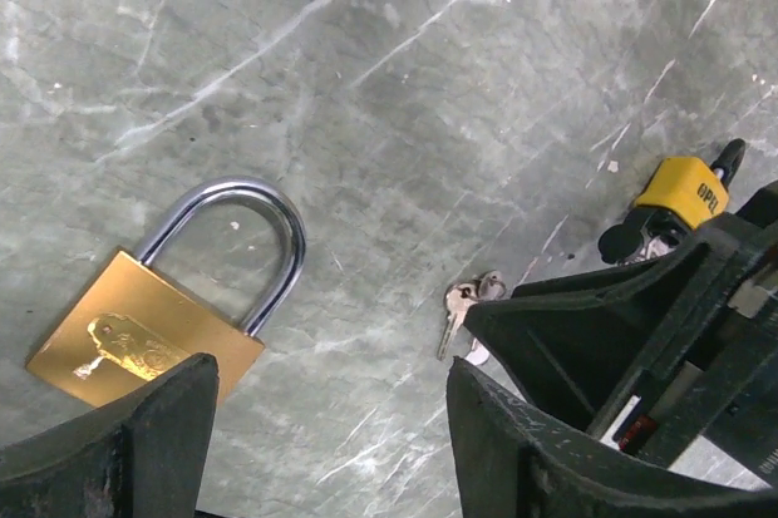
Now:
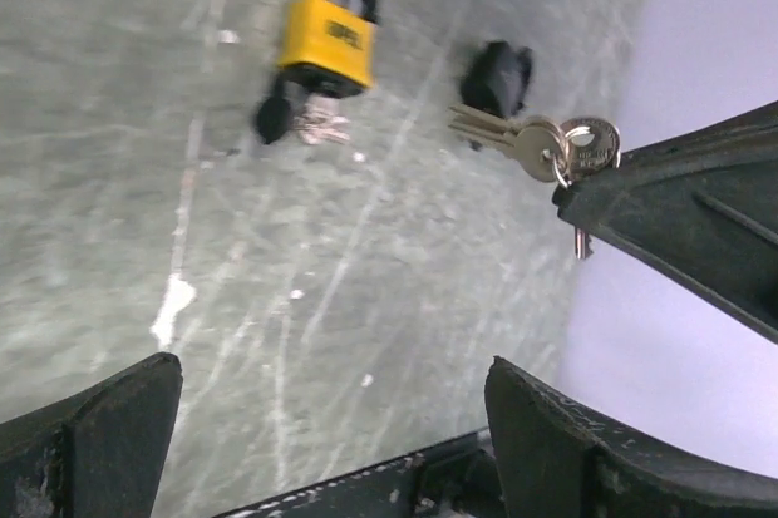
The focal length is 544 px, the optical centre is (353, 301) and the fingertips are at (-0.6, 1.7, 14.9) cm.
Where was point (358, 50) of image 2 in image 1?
[710, 213]
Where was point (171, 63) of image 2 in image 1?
[568, 171]
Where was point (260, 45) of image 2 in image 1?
[630, 181]
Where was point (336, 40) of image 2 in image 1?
[701, 201]
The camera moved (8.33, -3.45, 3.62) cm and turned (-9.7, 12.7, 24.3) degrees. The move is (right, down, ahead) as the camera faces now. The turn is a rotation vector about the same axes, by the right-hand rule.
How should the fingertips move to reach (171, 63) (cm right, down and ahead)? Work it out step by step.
Match in image 1: (568, 171)
Lens distortion: small
With the camera's turn undone = (568, 171) rotated by (9.7, -12.7, -24.3) degrees = (359, 25)
Disparity in x = 359 − 171 = 188 px
Pixels from centre = 359 − 353 = 6 px
Depth = (focal length × move right − pixels from centre × move ahead) ÷ disparity = (544 × 8.33 − 6 × 3.62) ÷ 188 = (4531.52 − 21.72) ÷ 188 = 4509.8 ÷ 188 = 24.0 cm
Right of the camera = (x − centre x) × depth ÷ focal length = (171 − 353) × 24.0 ÷ 544 = -8.0 cm
Down from the camera = (y − centre y) × depth ÷ focal length = (63 − 301) × 24.0 ÷ 544 = -10.5 cm
From the fingertips = (right, down, depth) − fingertips = (-8.0, -10.5, 24.0) − (-0.6, 1.7, 14.9) = (-7.4, -12.2, 9.1) cm
Between the fingers? no
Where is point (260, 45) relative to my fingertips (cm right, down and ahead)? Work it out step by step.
Match in image 1: (630, 181)
Lens distortion: small
With the camera's turn undone = (630, 181) rotated by (9.7, -12.7, -24.3) degrees = (417, 14)
Disparity in x = 417 − 260 = 157 px
Pixels from centre = 417 − 353 = 64 px
Depth = (focal length × move right − pixels from centre × move ahead) ÷ disparity = (544 × 8.33 − 64 × 3.62) ÷ 157 = (4531.52 − 231.68) ÷ 157 = 4299.84 ÷ 157 = 27.4 cm
Right of the camera = (x − centre x) × depth ÷ focal length = (260 − 353) × 27.4 ÷ 544 = -4.7 cm
Down from the camera = (y − centre y) × depth ÷ focal length = (45 − 301) × 27.4 ÷ 544 = -12.9 cm
From the fingertips = (right, down, depth) − fingertips = (-4.7, -12.9, 27.4) − (-0.6, 1.7, 14.9) = (-4.1, -14.6, 12.5) cm
Between the fingers? no
